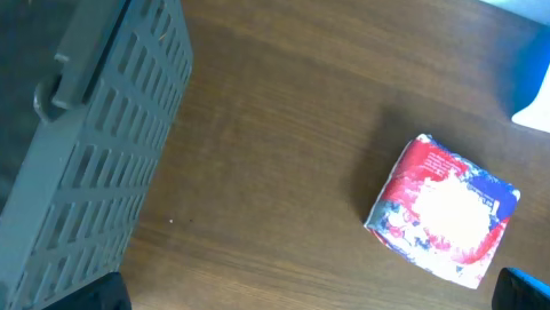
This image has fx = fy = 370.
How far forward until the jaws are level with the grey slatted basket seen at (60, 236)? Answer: 9.8 centimeters
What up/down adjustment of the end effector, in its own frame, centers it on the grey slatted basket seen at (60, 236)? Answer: 5.8 centimeters down
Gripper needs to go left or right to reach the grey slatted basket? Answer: Left
